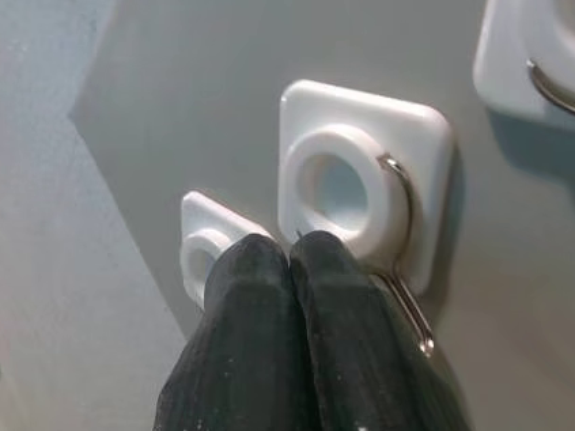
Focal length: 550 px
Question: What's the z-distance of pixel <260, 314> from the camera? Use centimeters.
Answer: 6.7

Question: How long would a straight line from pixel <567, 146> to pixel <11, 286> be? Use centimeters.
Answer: 38.3

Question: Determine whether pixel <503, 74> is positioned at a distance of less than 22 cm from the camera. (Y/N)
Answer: Y

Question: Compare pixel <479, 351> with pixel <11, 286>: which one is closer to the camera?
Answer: pixel <479, 351>

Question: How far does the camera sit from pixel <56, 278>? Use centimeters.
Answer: 30.4

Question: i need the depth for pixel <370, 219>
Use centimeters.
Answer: 11.2

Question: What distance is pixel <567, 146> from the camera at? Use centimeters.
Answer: 9.0

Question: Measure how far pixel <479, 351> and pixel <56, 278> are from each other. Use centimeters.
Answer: 25.5

